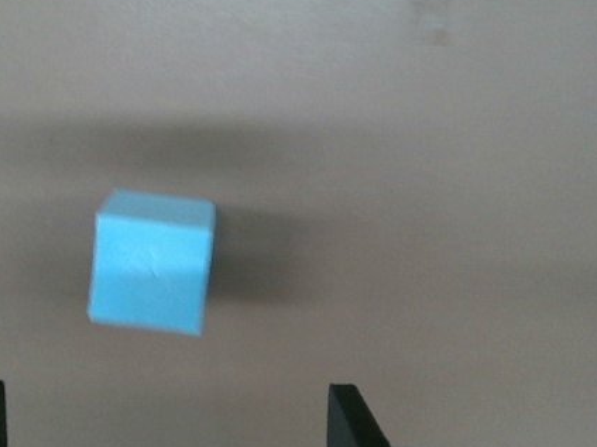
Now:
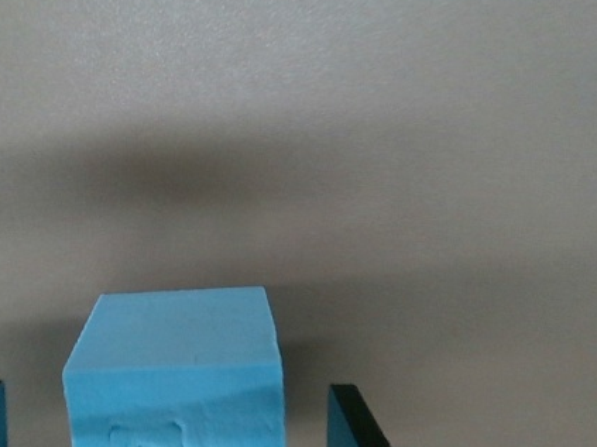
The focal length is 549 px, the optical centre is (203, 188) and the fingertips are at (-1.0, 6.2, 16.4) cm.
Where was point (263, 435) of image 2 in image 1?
[195, 269]
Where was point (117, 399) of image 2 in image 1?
[126, 231]
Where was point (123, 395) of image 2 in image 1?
[130, 229]
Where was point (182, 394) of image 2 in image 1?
[156, 238]
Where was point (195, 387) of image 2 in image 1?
[163, 236]
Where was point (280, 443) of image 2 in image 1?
[203, 275]
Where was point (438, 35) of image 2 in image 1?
[343, 74]
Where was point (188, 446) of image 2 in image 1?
[155, 268]
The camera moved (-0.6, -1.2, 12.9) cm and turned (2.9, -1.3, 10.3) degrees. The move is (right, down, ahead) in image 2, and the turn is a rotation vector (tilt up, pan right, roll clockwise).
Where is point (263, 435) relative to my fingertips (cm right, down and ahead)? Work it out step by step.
Same point in image 1: (195, 269)
Lens distortion: small
With the camera's turn undone = (195, 269) rotated by (-2.9, 1.3, -10.3) degrees = (225, 297)
Shift in y = 297 − 435 = -138 px
Pixels from centre = 297 − 188 = 109 px
Depth = (focal length × move down − pixels from centre × move ahead) ÷ shift = (549 × (-1.2) − 109 × 12.9) ÷ (-138) = (-658.8 − 1406.1) ÷ (-138) = -2064.9 ÷ (-138) = 15.0 cm
Right of the camera = (x − centre x) × depth ÷ focal length = (263 − 203) × 15.0 ÷ 549 = 1.6 cm
Down from the camera = (y − centre y) × depth ÷ focal length = (435 − 188) × 15.0 ÷ 549 = 6.7 cm
From the fingertips = (right, down, depth) − fingertips = (1.6, 6.7, 15.0) − (-1.0, 6.2, 16.4) = (2.6, 0.5, -1.4) cm
Between the fingers? maybe
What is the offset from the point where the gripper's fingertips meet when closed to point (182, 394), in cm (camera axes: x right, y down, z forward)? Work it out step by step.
Same point in image 1: (156, 238)
Lens distortion: small
With the camera's turn undone = (156, 238) rotated by (-2.9, 1.3, -10.3) degrees = (180, 272)
Shift in y = 272 − 394 = -122 px
Pixels from centre = 272 − 188 = 84 px
Depth = (focal length × move down − pixels from centre × move ahead) ÷ shift = (549 × (-1.2) − 84 × 12.9) ÷ (-122) = (-658.8 − 1083.6) ÷ (-122) = -1742.4 ÷ (-122) = 14.3 cm
Right of the camera = (x − centre x) × depth ÷ focal length = (182 − 203) × 14.3 ÷ 549 = -0.5 cm
Down from the camera = (y − centre y) × depth ÷ focal length = (394 − 188) × 14.3 ÷ 549 = 5.4 cm
From the fingertips = (right, down, depth) − fingertips = (-0.5, 5.4, 14.3) − (-1.0, 6.2, 16.4) = (0.5, -0.8, -2.1) cm
Between the fingers? yes
